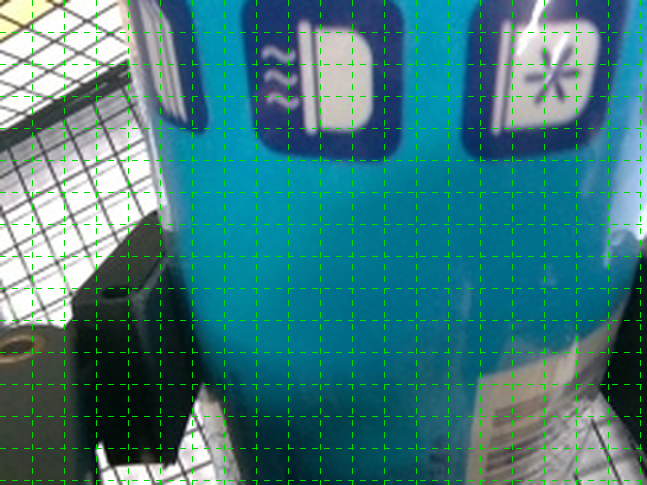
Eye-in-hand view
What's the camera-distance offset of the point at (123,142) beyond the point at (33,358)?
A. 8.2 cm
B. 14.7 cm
B
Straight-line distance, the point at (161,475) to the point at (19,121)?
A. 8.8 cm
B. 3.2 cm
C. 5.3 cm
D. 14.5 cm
D
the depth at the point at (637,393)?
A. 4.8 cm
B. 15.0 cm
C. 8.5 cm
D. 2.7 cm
C
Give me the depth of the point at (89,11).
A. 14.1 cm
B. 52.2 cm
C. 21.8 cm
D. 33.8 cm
C
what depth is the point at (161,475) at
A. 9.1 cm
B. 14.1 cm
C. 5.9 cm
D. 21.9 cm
D
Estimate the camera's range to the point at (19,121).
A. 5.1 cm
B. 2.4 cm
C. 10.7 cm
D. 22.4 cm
D
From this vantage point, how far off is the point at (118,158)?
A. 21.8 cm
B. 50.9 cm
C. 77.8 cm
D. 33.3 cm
A
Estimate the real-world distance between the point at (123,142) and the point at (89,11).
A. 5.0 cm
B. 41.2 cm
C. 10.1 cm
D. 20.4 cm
A
